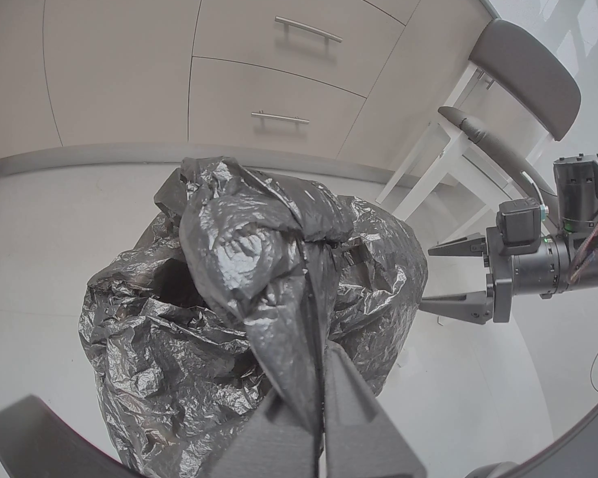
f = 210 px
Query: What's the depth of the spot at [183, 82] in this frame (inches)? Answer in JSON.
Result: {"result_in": 14.5}
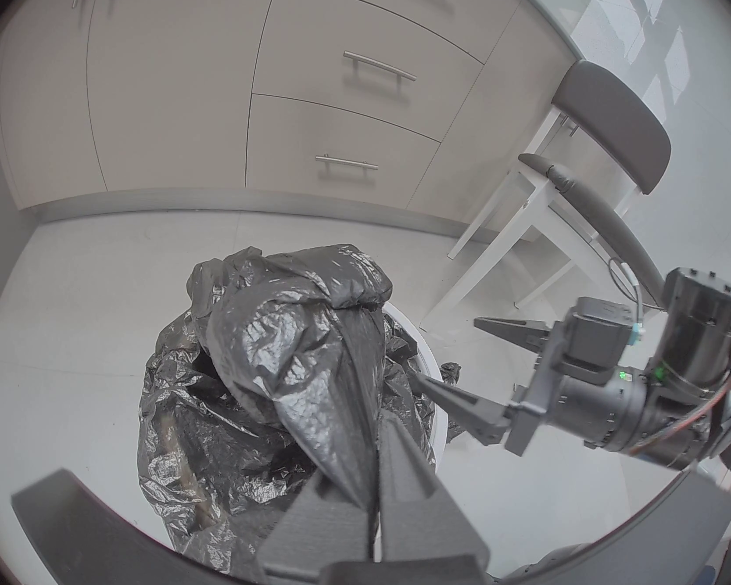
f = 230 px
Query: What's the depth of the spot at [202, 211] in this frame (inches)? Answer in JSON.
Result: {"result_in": 21.4}
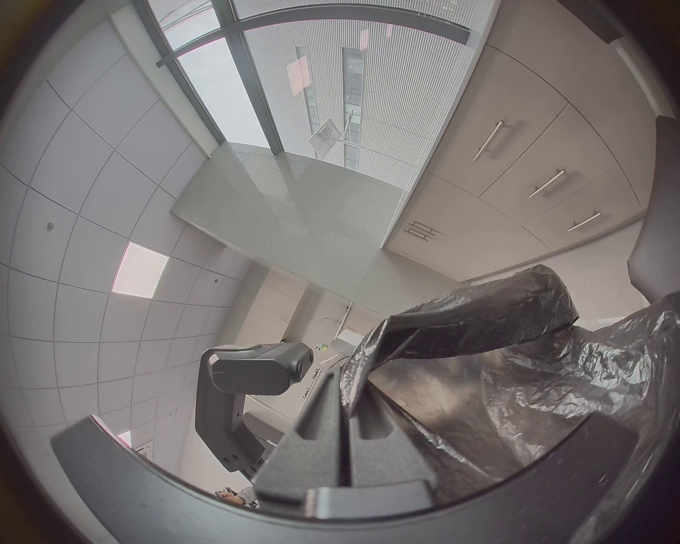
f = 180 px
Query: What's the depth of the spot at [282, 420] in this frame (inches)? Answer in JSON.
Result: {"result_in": 108.6}
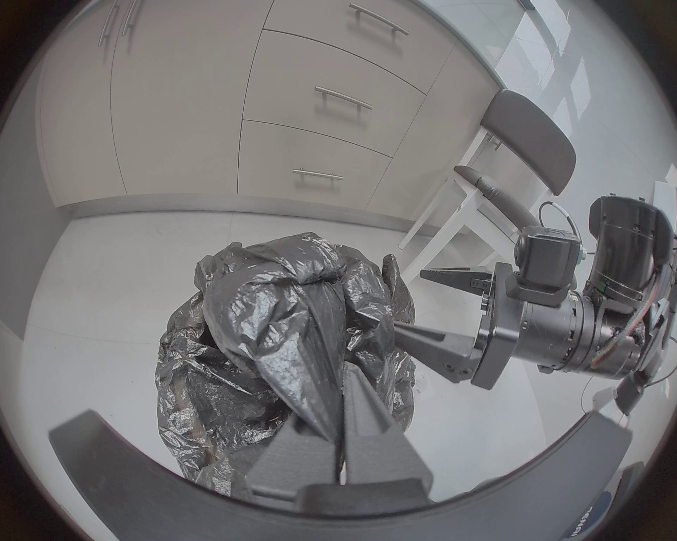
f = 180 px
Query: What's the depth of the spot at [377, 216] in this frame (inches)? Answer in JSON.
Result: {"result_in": 31.1}
